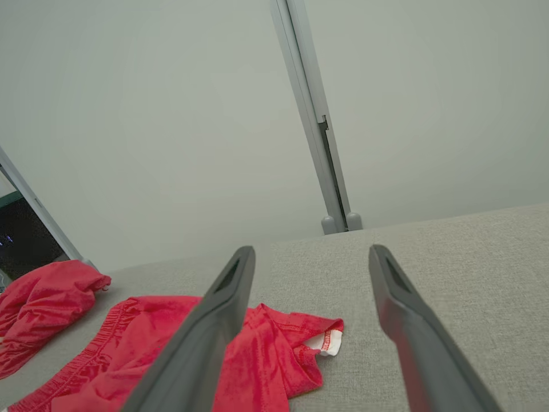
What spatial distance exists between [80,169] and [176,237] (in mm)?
346

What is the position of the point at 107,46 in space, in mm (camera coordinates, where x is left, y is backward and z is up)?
(393, -730, 376)

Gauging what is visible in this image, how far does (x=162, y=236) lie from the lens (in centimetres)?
96.5

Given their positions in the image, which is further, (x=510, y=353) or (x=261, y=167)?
(x=261, y=167)

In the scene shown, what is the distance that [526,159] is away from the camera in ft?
1.865

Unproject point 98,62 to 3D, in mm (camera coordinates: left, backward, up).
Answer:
(428, -754, 350)

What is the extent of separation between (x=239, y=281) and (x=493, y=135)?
70.9 centimetres

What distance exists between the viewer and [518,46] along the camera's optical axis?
0.498 meters

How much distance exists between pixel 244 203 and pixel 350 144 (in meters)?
0.337

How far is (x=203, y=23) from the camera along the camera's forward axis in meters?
0.649

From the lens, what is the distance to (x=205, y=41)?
0.665 meters

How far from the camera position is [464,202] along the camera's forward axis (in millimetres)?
646

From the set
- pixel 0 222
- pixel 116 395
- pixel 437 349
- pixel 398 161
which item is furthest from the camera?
pixel 0 222

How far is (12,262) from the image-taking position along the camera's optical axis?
1771mm

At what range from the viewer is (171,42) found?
686mm

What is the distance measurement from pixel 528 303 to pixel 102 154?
1000 mm

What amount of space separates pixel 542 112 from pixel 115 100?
39.18 inches

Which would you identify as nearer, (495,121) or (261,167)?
(495,121)

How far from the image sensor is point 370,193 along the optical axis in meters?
0.704

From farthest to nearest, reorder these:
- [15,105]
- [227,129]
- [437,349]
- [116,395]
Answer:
1. [15,105]
2. [227,129]
3. [116,395]
4. [437,349]

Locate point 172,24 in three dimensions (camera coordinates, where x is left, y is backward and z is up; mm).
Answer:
(220, -668, 396)

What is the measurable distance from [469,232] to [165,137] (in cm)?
74.0

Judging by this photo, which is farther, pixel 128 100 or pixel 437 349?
pixel 128 100
